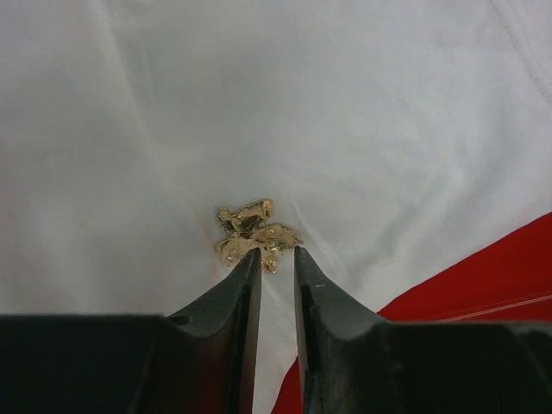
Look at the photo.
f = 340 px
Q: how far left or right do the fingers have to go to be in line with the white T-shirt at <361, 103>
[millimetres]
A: Right 34 millimetres
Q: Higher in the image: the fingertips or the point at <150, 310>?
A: The fingertips
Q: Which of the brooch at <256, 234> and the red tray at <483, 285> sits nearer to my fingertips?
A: The brooch
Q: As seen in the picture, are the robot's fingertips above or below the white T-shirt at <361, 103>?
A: Below
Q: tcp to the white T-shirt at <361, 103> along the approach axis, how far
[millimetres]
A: Around 35 millimetres
